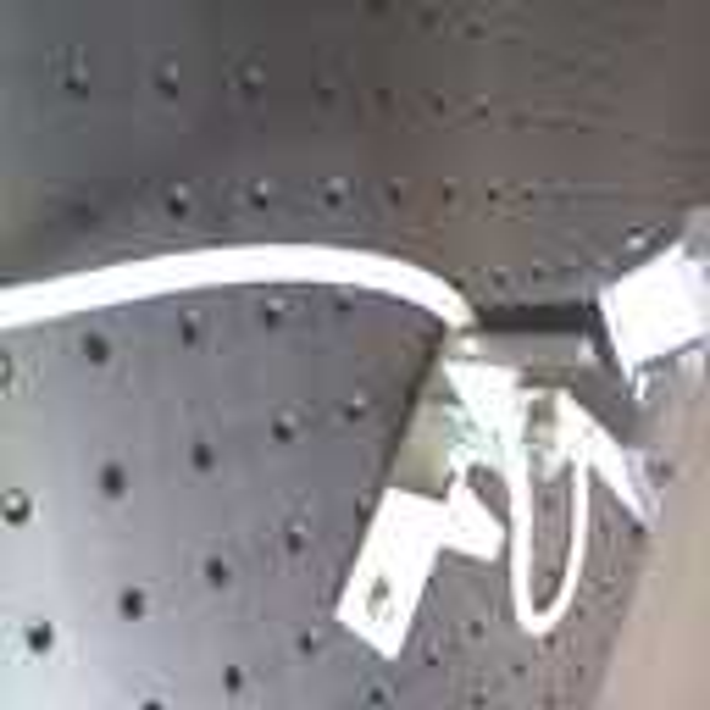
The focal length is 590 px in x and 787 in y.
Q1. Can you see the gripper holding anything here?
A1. No, nothing is visibly being held

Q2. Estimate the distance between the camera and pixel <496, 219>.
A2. approx. 22 cm

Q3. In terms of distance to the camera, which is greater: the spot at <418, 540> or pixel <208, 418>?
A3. the spot at <418, 540>

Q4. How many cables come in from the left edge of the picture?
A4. Just one

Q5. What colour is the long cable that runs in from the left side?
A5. The long cable is white.

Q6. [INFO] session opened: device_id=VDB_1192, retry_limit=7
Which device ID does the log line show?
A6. VDB_1192

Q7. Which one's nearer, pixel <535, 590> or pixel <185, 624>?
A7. pixel <185, 624>

